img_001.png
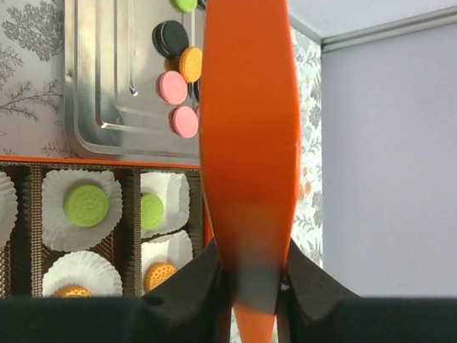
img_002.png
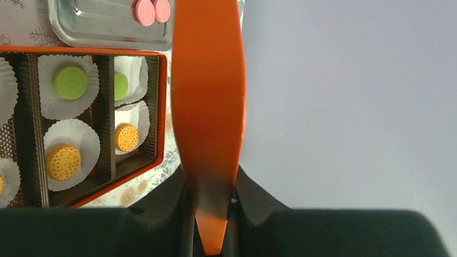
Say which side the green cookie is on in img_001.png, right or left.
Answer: Left.
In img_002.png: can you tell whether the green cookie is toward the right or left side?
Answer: Left.
